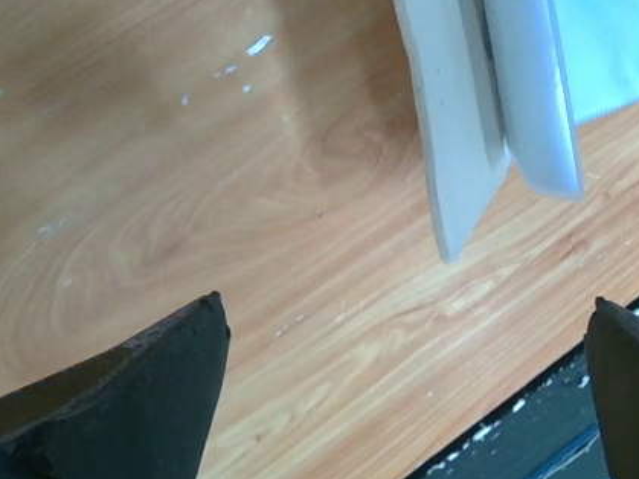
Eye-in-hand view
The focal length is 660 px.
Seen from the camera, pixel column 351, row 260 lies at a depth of 24.4 centimetres.
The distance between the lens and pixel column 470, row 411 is 31.1 centimetres.
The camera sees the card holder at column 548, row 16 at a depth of 17.3 centimetres.
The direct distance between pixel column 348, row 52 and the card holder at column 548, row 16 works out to 6.3 centimetres.
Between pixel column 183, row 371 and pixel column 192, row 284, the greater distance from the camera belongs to pixel column 192, row 284.
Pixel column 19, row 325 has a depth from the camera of 21.0 centimetres.
